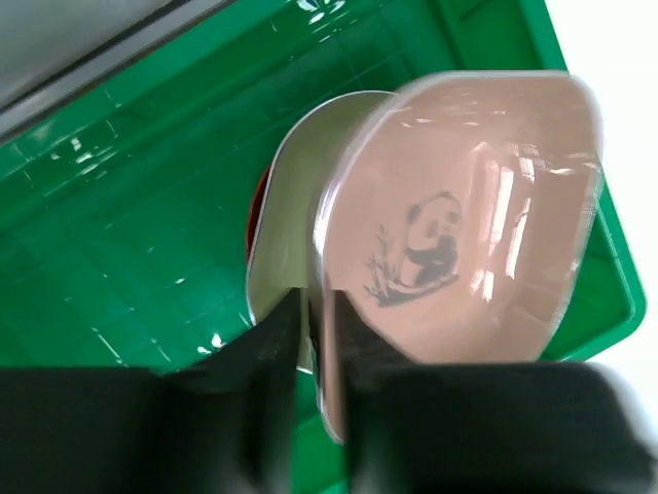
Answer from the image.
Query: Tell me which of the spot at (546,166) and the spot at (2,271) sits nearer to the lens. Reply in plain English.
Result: Between the spot at (2,271) and the spot at (546,166), the nearer to the camera turns out to be the spot at (546,166).
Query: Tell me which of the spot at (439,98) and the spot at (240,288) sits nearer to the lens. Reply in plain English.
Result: Between the spot at (240,288) and the spot at (439,98), the nearer to the camera turns out to be the spot at (439,98).
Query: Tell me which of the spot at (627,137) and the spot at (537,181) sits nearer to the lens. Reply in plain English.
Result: Between the spot at (537,181) and the spot at (627,137), the nearer to the camera turns out to be the spot at (537,181).
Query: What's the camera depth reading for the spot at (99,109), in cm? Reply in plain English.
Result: The z-distance from the camera to the spot at (99,109) is 16.7 cm.
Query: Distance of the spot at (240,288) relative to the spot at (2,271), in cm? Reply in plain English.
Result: The Euclidean distance from the spot at (2,271) to the spot at (240,288) measures 13.9 cm.
